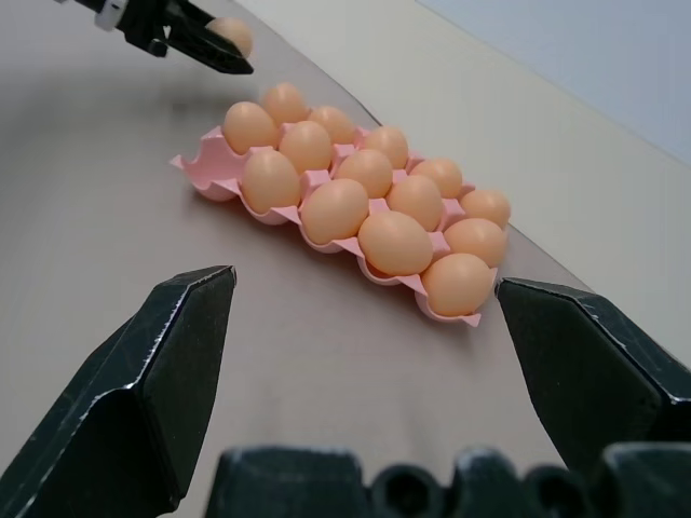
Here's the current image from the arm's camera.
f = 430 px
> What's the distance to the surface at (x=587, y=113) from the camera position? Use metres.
0.615
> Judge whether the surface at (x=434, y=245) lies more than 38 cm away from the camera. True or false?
false
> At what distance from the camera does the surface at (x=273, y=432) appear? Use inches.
8.3
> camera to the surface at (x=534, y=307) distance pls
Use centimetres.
8.7
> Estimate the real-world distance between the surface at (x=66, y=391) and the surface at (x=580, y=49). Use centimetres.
74.3
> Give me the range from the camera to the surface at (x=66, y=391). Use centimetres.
5.7
